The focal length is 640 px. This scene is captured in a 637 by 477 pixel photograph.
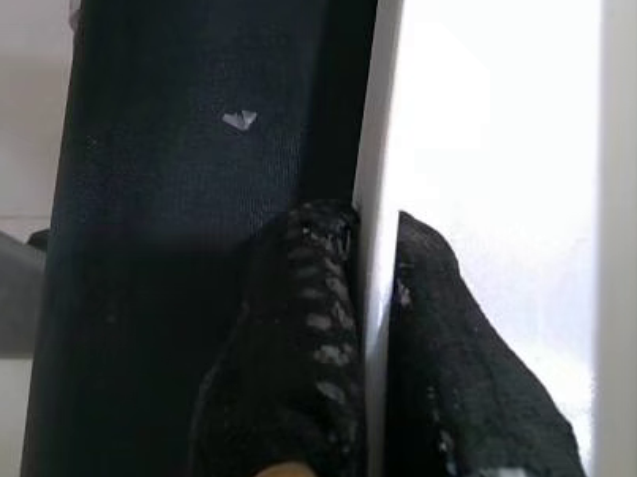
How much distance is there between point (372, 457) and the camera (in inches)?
2.69

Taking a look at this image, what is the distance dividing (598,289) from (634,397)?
0.088 ft

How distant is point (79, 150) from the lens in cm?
12.7

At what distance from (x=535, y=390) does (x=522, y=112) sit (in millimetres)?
101

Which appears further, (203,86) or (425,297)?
(203,86)

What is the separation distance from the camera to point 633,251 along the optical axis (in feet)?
0.514

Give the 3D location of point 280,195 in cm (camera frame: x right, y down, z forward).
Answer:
(-0.8, -0.9, 12.6)

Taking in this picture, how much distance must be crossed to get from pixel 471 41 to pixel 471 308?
0.315 feet

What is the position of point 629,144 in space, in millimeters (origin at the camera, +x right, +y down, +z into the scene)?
(76, -23, 159)

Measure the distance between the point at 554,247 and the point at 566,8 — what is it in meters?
0.062

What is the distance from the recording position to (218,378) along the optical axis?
0.204 feet

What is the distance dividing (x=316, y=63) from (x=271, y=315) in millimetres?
79

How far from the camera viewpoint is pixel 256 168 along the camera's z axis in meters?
0.126

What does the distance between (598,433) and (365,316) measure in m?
0.100

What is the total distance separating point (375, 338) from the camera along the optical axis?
72 mm

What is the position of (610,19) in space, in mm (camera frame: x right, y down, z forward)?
(76, -57, 165)

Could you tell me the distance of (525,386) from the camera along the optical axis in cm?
6.2

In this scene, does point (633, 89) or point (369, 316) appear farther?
point (633, 89)

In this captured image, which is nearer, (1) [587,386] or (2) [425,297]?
(2) [425,297]

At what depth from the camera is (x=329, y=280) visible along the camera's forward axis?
69 mm

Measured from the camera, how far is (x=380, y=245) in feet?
0.247
